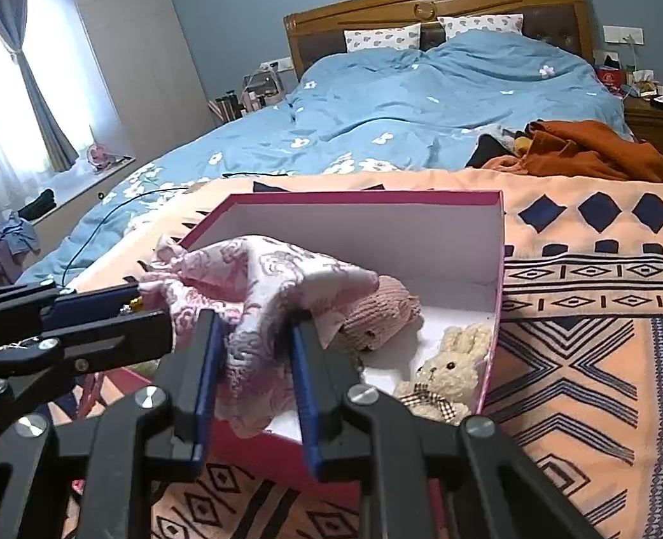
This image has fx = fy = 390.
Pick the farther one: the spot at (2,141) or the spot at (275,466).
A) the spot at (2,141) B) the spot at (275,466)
A
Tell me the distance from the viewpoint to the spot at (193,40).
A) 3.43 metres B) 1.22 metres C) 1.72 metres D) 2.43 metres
D
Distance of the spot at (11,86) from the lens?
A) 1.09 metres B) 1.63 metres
B
